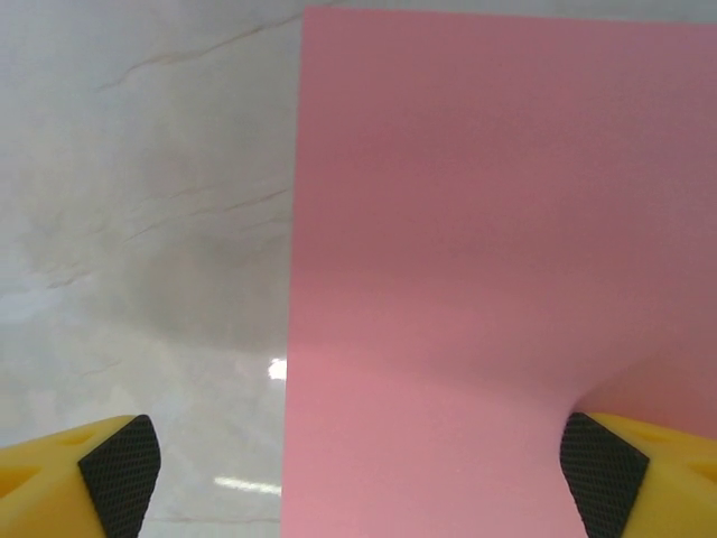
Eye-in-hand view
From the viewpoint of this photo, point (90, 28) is 9.2 centimetres away.
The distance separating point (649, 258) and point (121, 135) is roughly 11.1 centimetres.
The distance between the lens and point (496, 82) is 7.5 centimetres.
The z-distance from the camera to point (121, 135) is 9.9 centimetres.
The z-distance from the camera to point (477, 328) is 9.0 centimetres.
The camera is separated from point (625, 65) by 6.9 centimetres.
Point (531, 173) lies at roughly 7.8 centimetres from the camera.
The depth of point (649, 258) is 7.7 centimetres.
